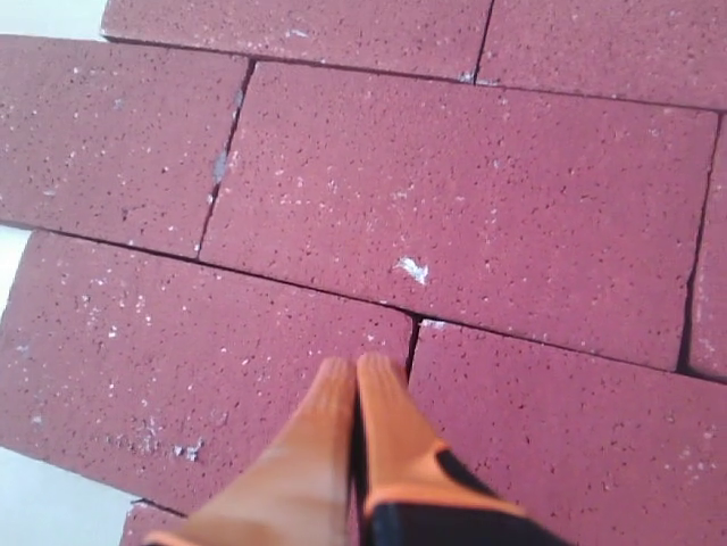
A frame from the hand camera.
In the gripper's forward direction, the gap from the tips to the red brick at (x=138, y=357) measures 16.3 centimetres.
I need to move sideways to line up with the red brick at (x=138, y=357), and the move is 11.8 centimetres left.
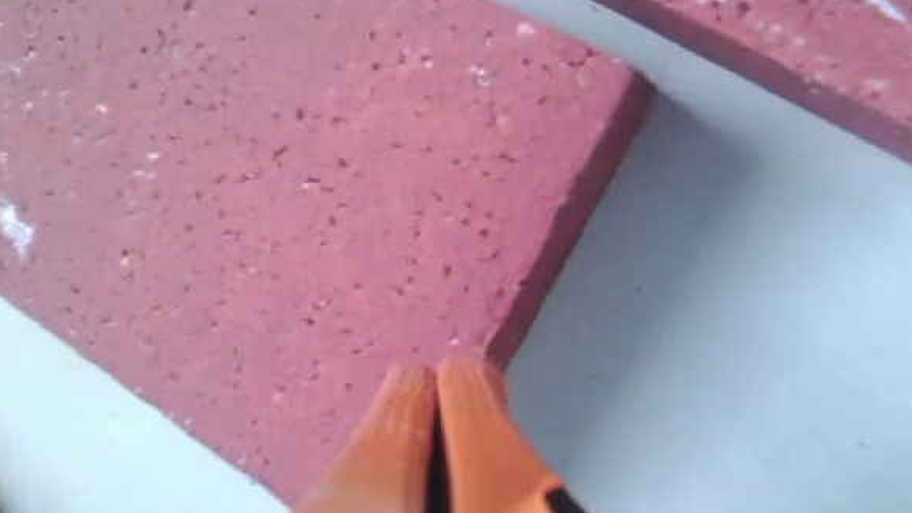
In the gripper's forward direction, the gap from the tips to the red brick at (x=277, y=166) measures 5.6 centimetres.
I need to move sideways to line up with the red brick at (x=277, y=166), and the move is 3.4 centimetres left.
